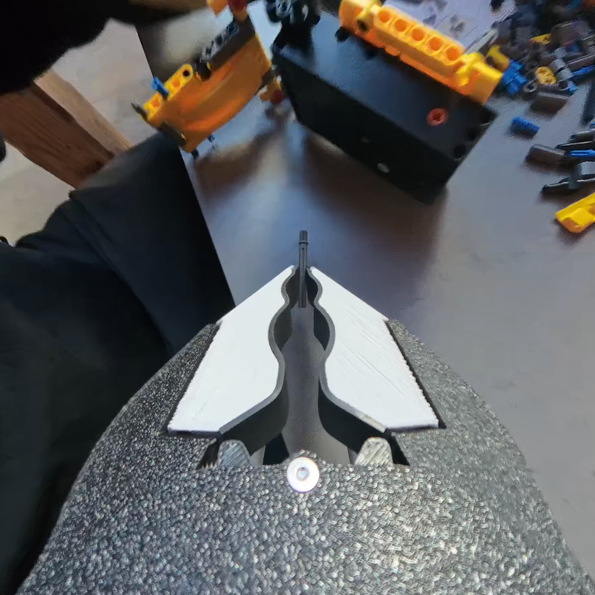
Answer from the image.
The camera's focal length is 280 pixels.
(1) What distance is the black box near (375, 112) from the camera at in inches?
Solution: About 4.7 inches
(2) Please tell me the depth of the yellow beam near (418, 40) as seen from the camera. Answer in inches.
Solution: About 4.4 inches
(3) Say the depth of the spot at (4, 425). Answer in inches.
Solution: About 6.1 inches
